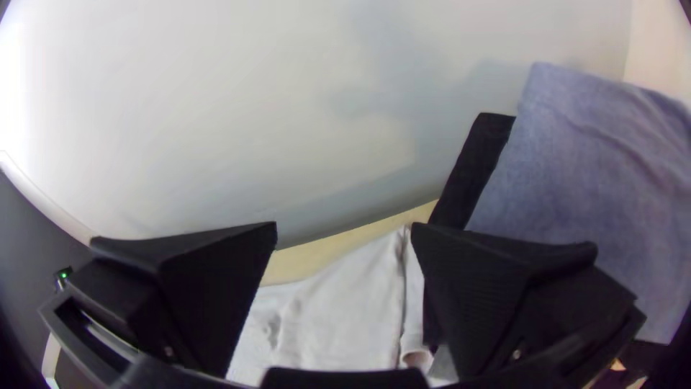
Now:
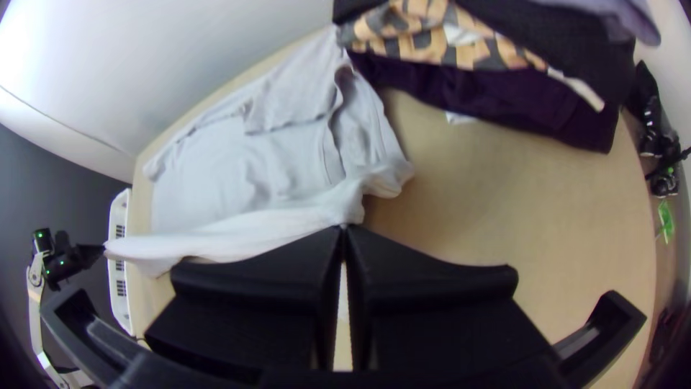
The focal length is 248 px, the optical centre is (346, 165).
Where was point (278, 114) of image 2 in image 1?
[318, 351]
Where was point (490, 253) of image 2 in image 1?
out of view
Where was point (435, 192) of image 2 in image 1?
out of view
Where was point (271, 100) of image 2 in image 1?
[305, 326]
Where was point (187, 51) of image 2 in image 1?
[186, 195]
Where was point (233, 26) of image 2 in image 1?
[241, 180]
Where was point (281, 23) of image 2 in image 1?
[305, 182]
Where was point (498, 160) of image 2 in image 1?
out of view
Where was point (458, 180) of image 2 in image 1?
out of view
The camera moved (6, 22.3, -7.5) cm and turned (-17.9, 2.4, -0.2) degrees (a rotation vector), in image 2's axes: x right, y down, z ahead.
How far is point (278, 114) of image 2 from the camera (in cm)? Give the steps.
Match in image 1: (318, 351)
Lens distortion: too large to triangulate
Depth by eye ~ 37.0 cm
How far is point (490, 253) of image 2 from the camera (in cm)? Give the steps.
Match in image 1: out of view, so can't triangulate
Depth by eye ~ 19.3 cm
